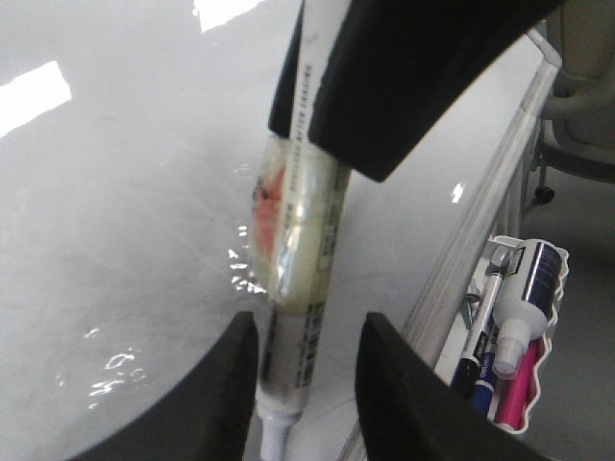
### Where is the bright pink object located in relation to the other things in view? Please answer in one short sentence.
The bright pink object is in a small container, next to a white and dark cylindrical object.

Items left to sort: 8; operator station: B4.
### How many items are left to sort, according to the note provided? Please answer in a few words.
8 items

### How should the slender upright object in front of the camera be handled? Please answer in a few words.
Grip it gently and keep it steady.

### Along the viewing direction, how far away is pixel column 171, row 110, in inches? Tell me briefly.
Looks like 8.1in.

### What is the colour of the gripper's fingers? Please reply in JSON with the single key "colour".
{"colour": "black"}

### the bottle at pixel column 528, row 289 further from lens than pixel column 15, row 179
yes

